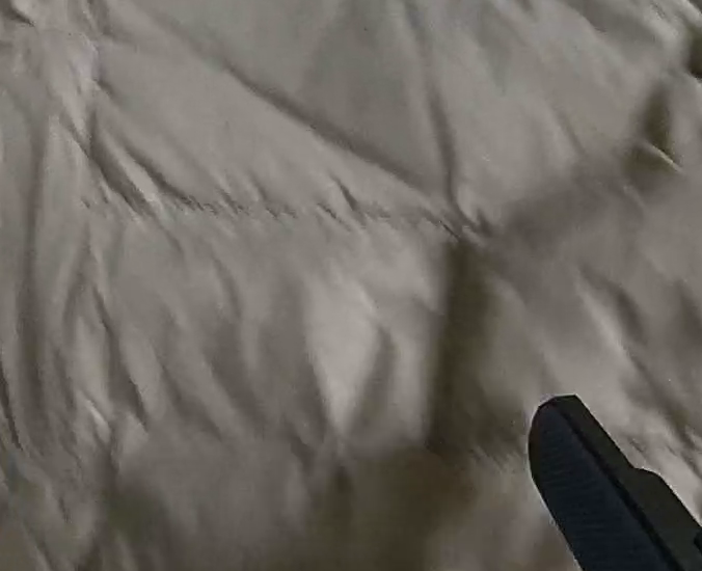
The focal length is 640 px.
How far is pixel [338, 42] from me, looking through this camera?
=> 15 centimetres
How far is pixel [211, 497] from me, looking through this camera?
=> 14 centimetres
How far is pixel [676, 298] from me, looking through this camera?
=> 12 centimetres
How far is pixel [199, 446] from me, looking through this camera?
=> 15 centimetres
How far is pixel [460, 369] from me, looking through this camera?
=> 13 centimetres
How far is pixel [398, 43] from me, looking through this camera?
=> 15 centimetres
